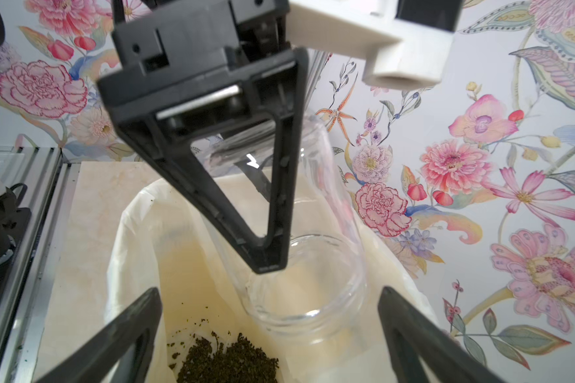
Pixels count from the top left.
Wrist camera up/down from the gripper axis toward the tea leaves at (231, 360):
down
L/R offset from the fingertips to the tea leaves at (231, 360):
left 63 mm
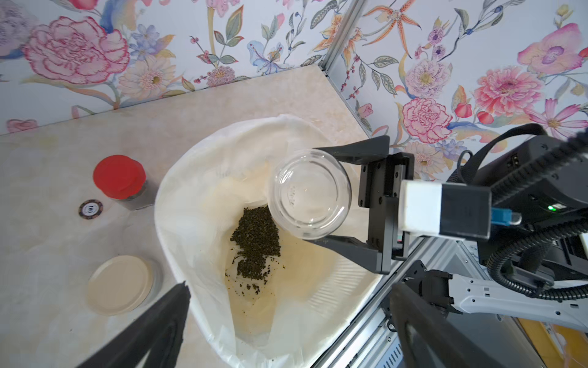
L/R offset from the fingertips to the red-capped jar at (121, 178):
left 292 mm
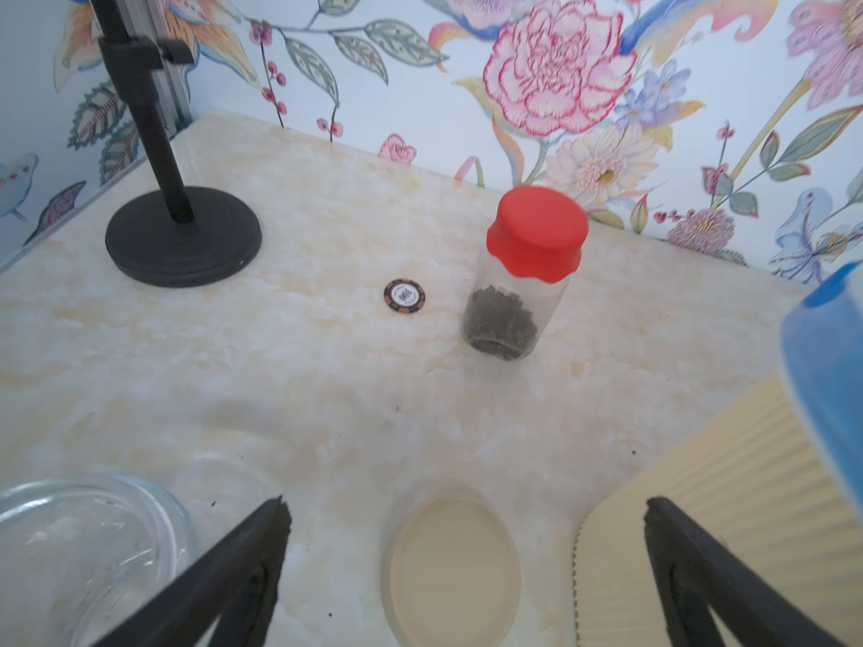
L/R offset from the fingertips to the red-capped jar at (515, 279):
right 33 mm
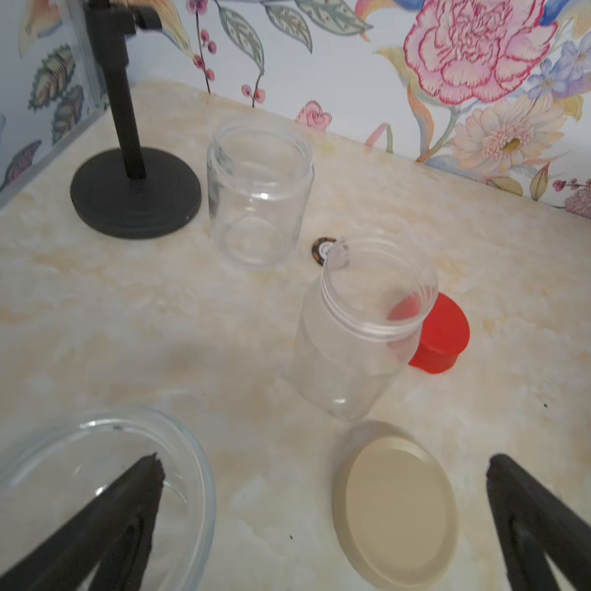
L/R offset from the fingertips to the beige lid:
right 45 mm
